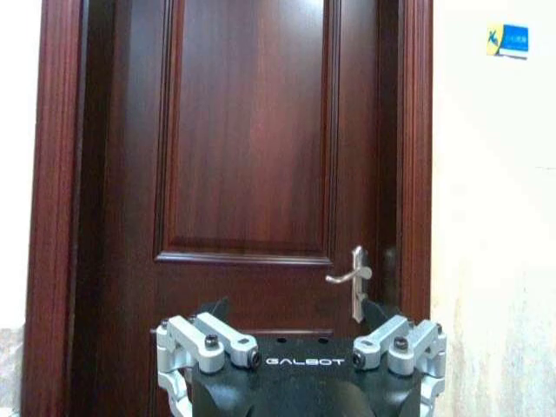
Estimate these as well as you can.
Operator: Camera distance of the surface at (113, 290)? Roughly is fine.
Robot: about 0.64 meters
Operator: What's farther from the viewpoint: the surface at (347, 49) or the surface at (398, 251)?
Robot: the surface at (347, 49)
Operator: What's the z-distance of the surface at (273, 324) from the camera? Roughly is fine.
Robot: about 0.70 meters
Operator: What's the distance to the surface at (107, 217) from the camera position? Roughly is fine.
Robot: about 0.65 meters
